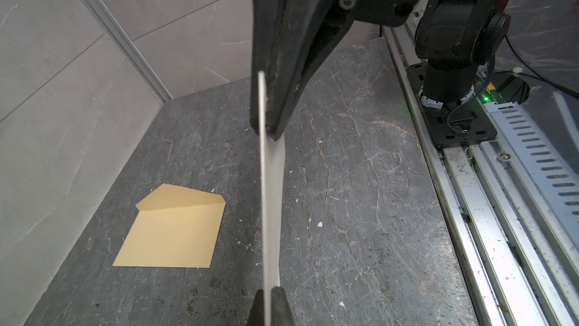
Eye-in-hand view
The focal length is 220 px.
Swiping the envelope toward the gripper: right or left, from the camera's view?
right
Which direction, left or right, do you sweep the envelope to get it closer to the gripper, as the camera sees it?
right
